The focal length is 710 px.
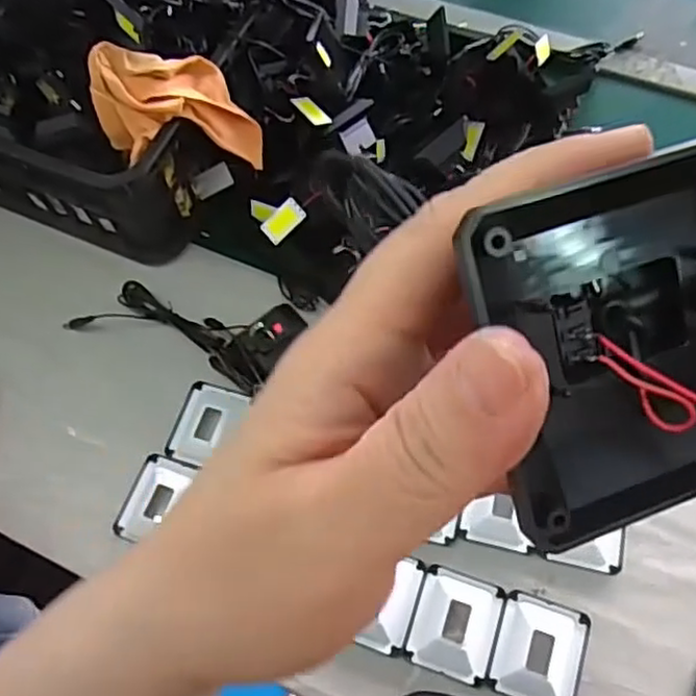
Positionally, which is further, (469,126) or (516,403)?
(469,126)

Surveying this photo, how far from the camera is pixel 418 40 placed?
813mm

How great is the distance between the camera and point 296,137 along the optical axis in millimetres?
763

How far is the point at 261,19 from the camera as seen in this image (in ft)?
2.497

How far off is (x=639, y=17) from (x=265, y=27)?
0.459 meters

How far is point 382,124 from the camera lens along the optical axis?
31.18 inches

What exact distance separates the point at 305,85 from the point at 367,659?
57.6 centimetres

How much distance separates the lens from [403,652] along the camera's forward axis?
57.7cm

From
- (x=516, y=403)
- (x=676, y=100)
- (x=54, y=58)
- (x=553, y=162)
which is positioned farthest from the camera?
(x=676, y=100)

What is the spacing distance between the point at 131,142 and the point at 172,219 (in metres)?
0.095

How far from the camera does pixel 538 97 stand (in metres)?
0.803

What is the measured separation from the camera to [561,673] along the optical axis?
559 mm

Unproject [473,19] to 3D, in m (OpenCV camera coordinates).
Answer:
(0.153, -0.399, 0.857)

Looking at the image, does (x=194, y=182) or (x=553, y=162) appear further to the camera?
(x=194, y=182)

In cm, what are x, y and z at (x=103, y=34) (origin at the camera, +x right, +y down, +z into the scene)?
(-23.9, -30.7, 69.1)

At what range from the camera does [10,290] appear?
764 mm

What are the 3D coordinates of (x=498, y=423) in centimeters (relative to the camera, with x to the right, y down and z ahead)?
(2.4, 1.2, 11.1)

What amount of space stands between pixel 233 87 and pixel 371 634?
0.554 metres

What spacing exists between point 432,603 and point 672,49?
2.332 ft

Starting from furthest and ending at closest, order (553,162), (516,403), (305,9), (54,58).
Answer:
(305,9) > (54,58) > (553,162) > (516,403)

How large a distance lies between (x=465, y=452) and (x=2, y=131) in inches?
28.07

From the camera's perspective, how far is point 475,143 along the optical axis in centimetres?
78.7

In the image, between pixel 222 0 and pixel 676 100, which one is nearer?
pixel 222 0
